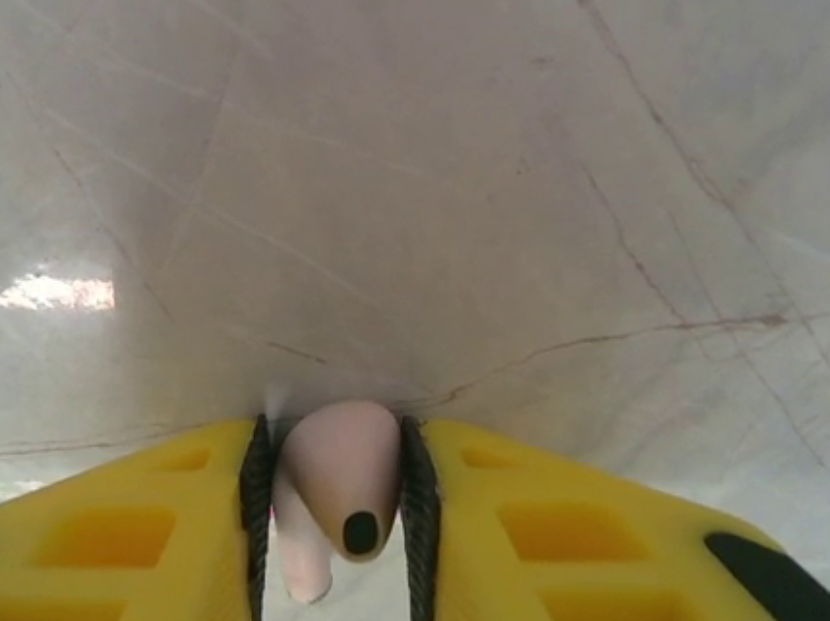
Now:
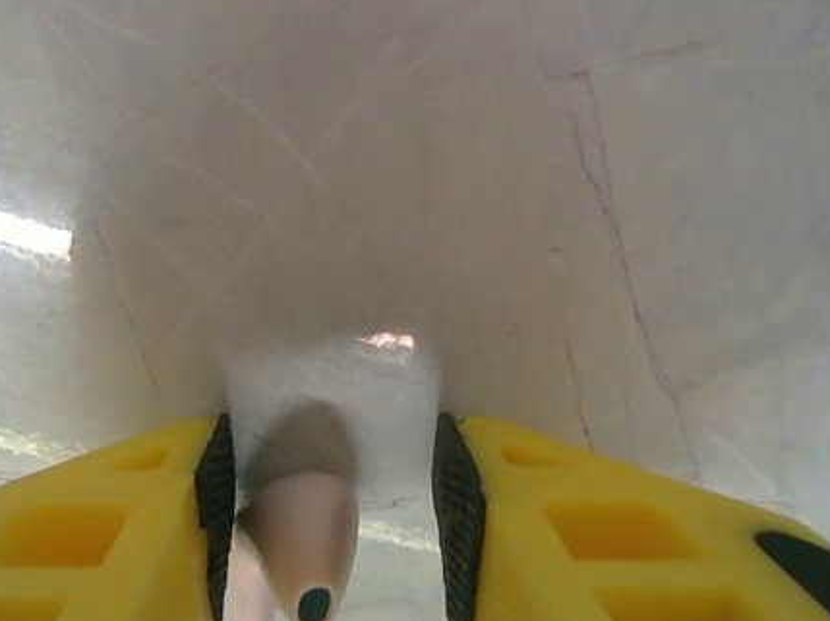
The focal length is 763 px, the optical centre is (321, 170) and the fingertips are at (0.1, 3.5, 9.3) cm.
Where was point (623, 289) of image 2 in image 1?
[630, 88]
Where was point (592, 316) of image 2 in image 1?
[605, 129]
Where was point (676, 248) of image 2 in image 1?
[676, 26]
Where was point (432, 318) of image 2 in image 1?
[429, 171]
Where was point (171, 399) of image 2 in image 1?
[186, 323]
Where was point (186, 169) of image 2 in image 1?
[126, 70]
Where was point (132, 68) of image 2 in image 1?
out of view
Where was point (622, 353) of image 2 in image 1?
[651, 164]
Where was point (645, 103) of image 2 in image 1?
out of view
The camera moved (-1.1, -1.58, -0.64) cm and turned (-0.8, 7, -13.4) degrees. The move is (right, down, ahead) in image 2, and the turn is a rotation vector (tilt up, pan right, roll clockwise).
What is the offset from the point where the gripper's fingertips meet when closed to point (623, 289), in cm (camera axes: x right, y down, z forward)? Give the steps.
Same point in image 1: (630, 88)
Lens distortion: small
Without the rotation = (630, 88) rotated by (0.8, -7, 13.4) degrees = (538, 141)
Shift in y = 141 − 289 = -148 px
Pixels from centre = 141 − 170 = -29 px
Depth = (focal length × move down − pixels from centre × move ahead) / shift = (763 × (-1.58) − (-29) × (-0.64)) / (-148) = (-1205.54 − 18.56) / (-148) = -1224.1 / (-148) = 8.3 cm
Right of the camera = (x − centre x) × depth / focal length = (623 − 321) × 8.3 / 763 = 3.3 cm
Down from the camera = (y − centre y) × depth / focal length = (289 − 170) × 8.3 / 763 = 1.3 cm
From the fingertips = (right, down, depth) − fingertips = (3.3, 1.3, 8.3) − (0.1, 3.5, 9.3) = (3.2, -2.2, -1.0) cm
Would closing now pinch that exact spot? no
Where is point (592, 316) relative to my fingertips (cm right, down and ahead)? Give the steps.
Same point in image 1: (605, 129)
Lens distortion: small
Without the rotation = (605, 129) rotated by (0.8, -7, 13.4) degrees = (507, 174)
Shift in y = 174 − 316 = -142 px
Pixels from centre = 174 − 170 = 4 px
Depth = (focal length × move down − pixels from centre × move ahead) / shift = (763 × (-1.58) − 4 × (-0.64)) / (-142) = (-1205.54 − (-2.56)) / (-142) = -1202.98 / (-142) = 8.5 cm
Right of the camera = (x − centre x) × depth / focal length = (592 − 321) × 8.5 / 763 = 3.0 cm
Down from the camera = (y − centre y) × depth / focal length = (316 − 170) × 8.5 / 763 = 1.6 cm
From the fingertips = (right, down, depth) − fingertips = (3.0, 1.6, 8.5) − (0.1, 3.5, 9.3) = (2.9, -1.9, -0.8) cm
Would closing now pinch that exact spot? no
